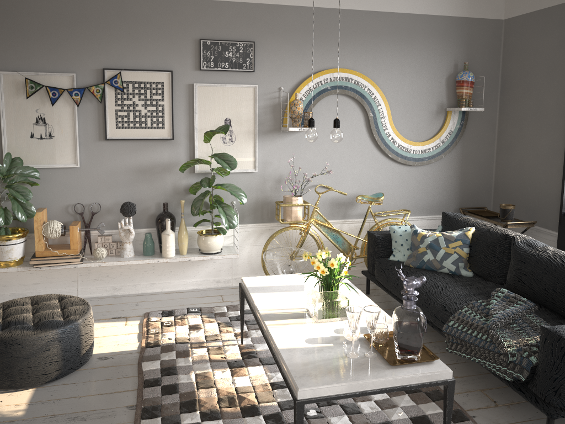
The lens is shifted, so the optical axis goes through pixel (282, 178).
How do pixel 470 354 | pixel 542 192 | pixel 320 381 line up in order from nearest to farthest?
pixel 320 381 < pixel 470 354 < pixel 542 192

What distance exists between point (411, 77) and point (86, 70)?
3036 mm

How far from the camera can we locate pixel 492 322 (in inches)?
109

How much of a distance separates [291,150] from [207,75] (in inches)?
41.0

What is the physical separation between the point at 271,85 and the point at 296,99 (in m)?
0.27

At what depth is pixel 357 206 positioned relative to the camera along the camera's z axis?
4.90m

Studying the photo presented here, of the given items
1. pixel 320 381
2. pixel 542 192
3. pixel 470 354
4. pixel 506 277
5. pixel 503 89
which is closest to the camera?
pixel 320 381

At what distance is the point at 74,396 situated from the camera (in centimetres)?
281

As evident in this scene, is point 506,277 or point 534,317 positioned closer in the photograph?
point 534,317

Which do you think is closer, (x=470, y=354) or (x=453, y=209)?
(x=470, y=354)

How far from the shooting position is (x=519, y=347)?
8.34 feet

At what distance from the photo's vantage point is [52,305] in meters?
3.25

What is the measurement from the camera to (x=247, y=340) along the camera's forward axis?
3480 millimetres

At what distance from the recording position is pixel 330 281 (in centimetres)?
267

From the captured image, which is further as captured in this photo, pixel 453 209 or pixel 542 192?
pixel 453 209

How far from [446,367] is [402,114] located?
3.13 m

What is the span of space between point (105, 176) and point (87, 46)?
1.11 m

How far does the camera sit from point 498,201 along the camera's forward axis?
518 cm

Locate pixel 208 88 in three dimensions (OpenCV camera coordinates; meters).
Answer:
(-0.66, -0.81, 4.37)

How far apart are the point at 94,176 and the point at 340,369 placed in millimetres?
2959

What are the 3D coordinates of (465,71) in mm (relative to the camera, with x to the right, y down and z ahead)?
(1814, -1062, 4840)

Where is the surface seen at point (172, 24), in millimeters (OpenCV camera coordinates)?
(-959, -1346, 4252)

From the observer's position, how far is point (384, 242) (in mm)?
4287
